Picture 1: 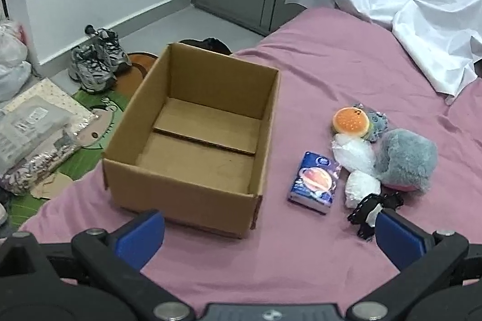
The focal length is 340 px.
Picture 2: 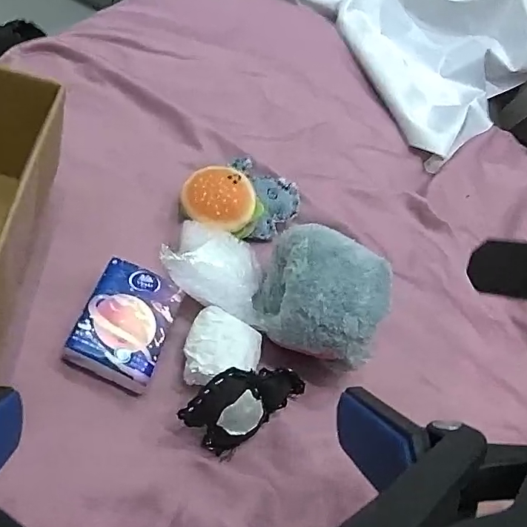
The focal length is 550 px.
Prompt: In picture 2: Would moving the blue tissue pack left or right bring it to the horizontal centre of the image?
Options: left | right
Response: right

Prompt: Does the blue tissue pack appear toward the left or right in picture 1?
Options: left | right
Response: right

